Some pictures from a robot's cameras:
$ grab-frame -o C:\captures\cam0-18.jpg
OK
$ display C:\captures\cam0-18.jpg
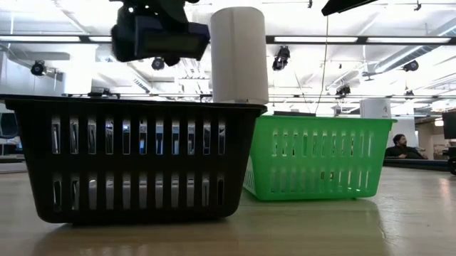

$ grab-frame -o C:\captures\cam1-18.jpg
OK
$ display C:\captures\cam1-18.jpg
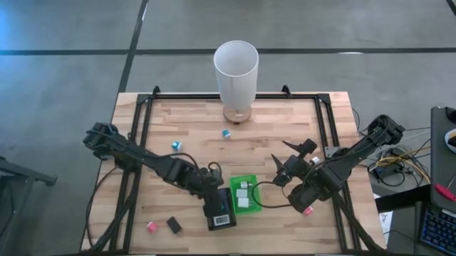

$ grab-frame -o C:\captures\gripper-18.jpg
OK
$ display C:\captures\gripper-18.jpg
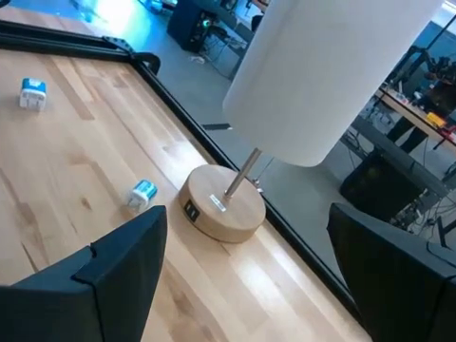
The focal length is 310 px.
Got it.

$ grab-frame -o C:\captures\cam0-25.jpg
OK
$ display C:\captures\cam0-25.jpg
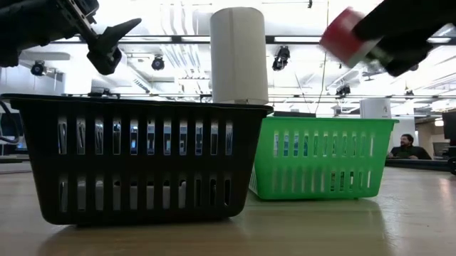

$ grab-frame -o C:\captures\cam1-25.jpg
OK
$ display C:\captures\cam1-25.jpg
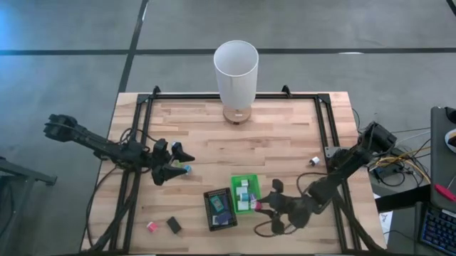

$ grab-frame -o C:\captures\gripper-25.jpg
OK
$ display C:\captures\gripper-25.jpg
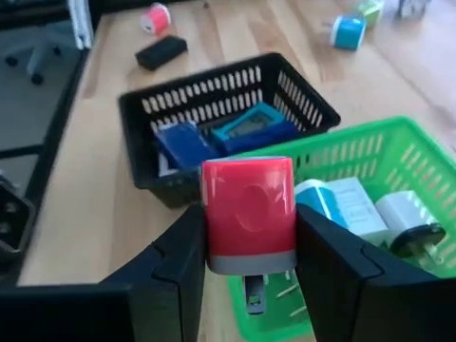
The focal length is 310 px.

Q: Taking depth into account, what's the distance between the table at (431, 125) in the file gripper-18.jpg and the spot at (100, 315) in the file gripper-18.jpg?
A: Somewhere around 312.0 cm.
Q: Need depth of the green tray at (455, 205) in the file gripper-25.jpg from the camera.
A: Maybe 18.5 cm.
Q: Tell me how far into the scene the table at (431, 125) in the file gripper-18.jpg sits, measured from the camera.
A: I'd say 261.6 cm.
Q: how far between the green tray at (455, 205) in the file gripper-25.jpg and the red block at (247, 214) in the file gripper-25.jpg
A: I get 16.3 cm.
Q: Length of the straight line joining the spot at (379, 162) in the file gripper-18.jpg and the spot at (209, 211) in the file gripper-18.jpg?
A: Roughly 257.8 cm.
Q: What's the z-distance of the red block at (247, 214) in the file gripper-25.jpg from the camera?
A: I'd estimate 8.7 cm.
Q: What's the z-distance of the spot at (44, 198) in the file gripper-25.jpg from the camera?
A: 27.2 cm or so.
